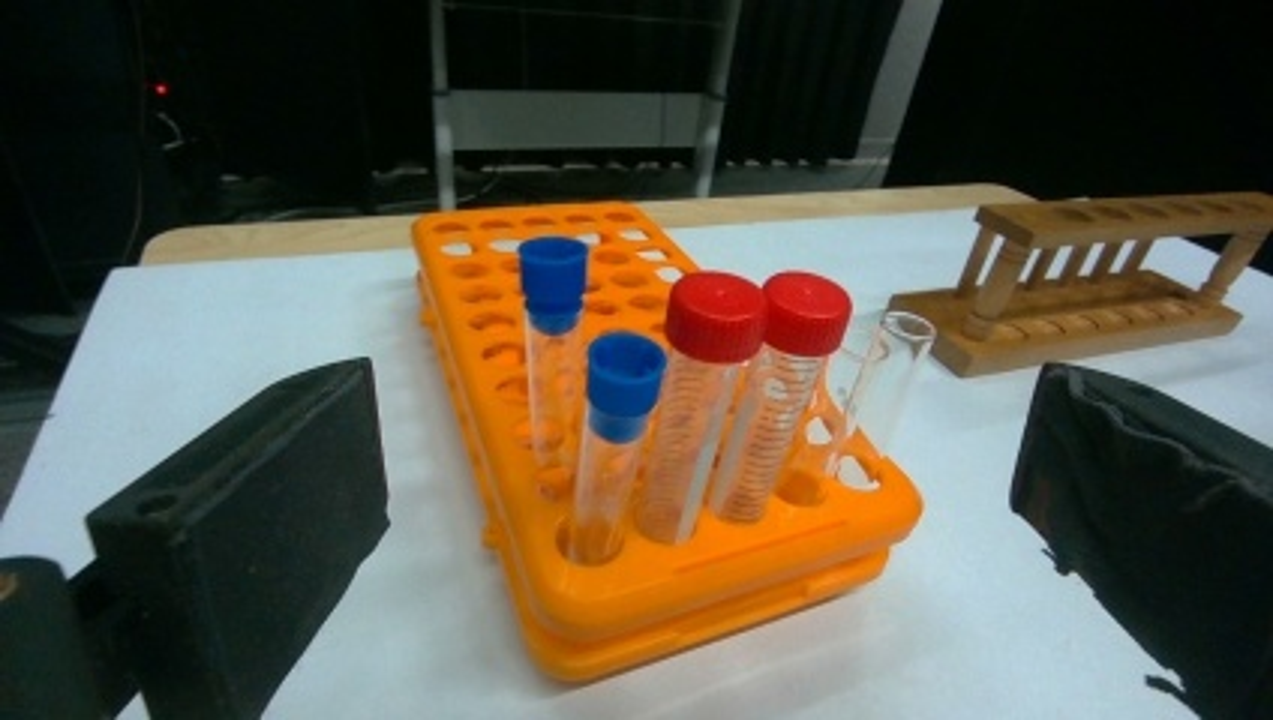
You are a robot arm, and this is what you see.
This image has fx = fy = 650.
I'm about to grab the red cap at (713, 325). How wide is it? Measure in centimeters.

2.0

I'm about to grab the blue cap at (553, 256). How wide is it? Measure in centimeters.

1.4

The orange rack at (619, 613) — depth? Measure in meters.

0.163

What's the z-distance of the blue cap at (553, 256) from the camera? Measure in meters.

0.147

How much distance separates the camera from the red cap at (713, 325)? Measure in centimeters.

13.0

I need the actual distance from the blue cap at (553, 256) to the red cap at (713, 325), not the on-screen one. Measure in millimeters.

41

